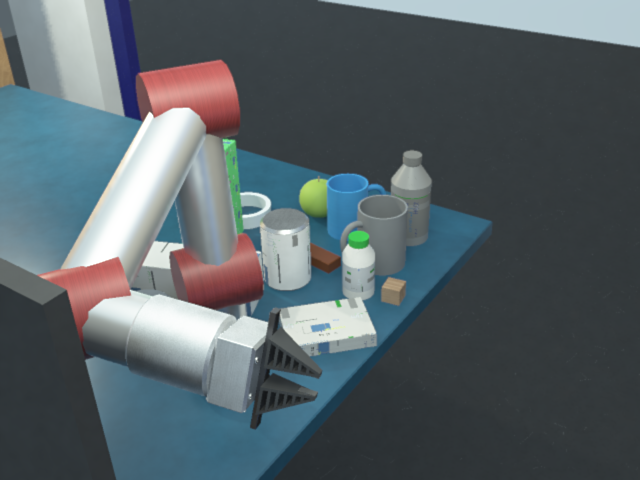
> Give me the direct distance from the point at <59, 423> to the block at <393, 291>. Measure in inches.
23.9
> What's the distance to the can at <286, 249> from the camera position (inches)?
42.2
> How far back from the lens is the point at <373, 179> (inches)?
132.5
